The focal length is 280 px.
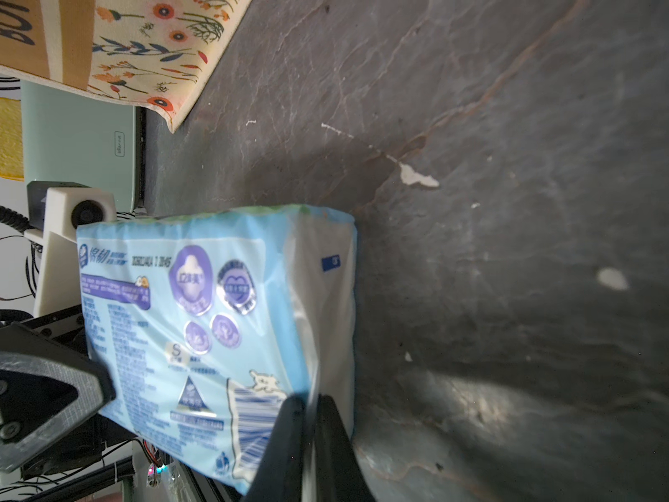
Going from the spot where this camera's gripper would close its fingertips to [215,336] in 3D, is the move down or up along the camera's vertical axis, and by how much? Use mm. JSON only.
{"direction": "up", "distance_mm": 22}

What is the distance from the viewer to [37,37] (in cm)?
17.5

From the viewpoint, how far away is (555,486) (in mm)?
75

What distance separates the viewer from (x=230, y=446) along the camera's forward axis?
0.101m

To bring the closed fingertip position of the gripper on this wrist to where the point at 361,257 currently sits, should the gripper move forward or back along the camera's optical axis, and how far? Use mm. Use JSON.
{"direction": "forward", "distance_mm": 23}

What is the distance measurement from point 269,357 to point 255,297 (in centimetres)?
1.9

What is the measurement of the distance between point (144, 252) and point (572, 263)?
0.137 meters

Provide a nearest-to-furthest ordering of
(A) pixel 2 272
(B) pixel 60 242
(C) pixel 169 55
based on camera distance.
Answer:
(B) pixel 60 242 → (C) pixel 169 55 → (A) pixel 2 272

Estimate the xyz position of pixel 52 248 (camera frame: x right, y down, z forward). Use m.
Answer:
(-0.179, -0.001, 0.161)

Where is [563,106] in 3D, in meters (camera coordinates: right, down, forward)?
(0.054, -0.032, 0.073)

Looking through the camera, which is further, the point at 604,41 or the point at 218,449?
the point at 218,449

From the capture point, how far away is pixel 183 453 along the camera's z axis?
11.1 cm

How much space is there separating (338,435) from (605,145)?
89mm

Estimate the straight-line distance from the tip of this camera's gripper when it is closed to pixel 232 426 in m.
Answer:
0.031

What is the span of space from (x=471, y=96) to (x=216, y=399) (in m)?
0.127

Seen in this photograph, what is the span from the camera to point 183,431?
0.109 m

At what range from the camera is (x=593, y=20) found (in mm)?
69

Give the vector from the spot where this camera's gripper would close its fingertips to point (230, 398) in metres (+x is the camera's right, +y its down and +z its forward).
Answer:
(-0.029, -0.001, 0.003)

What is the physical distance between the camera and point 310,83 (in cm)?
14.1

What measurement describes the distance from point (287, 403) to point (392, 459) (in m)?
0.054

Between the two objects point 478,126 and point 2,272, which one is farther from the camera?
point 2,272

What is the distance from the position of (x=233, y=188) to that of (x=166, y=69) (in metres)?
0.131

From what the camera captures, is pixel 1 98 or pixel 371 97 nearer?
pixel 371 97

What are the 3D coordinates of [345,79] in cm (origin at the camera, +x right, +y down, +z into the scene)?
(0.4, -7.0, 12.4)

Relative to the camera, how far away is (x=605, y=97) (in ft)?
0.222

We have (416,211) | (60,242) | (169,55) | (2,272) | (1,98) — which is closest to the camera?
(416,211)

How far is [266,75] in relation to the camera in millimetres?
173
